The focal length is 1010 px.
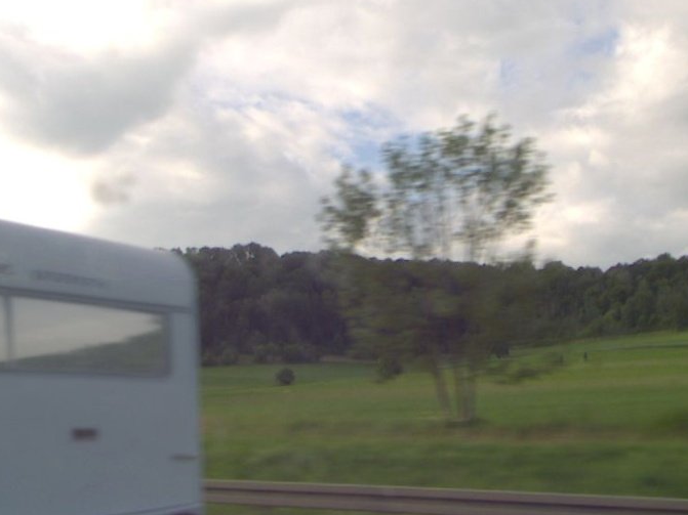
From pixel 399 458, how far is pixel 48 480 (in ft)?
51.7

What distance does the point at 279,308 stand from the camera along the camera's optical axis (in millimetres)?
5579

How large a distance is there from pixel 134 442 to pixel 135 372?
0.99 feet

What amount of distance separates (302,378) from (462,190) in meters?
24.8

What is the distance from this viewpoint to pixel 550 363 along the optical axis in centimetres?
3120

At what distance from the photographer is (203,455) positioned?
4.85m

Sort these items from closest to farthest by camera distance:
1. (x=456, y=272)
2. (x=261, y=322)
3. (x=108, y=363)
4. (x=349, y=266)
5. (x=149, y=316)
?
(x=108, y=363) → (x=149, y=316) → (x=261, y=322) → (x=456, y=272) → (x=349, y=266)

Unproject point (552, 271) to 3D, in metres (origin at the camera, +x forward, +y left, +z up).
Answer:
(29.29, -6.02, -0.40)

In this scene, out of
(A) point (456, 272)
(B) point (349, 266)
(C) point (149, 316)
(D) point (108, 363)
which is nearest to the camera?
(D) point (108, 363)

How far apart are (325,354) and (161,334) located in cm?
133

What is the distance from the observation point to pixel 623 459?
1801 cm

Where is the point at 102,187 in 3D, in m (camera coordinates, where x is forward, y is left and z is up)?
(4.63, 1.09, 0.30)

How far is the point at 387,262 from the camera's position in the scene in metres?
30.8

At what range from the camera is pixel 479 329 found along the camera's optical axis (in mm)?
33050

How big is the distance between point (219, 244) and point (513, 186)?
1023 inches

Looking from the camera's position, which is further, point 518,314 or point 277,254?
point 518,314

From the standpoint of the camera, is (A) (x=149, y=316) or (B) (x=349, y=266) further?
(B) (x=349, y=266)

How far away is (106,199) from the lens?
4542mm

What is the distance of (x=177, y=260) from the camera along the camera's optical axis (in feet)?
16.0

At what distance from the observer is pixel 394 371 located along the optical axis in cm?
2979

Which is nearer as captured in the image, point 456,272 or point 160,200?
point 160,200

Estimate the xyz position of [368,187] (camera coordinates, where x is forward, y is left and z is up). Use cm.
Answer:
(3081, -76, 197)

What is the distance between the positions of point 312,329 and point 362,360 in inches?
976
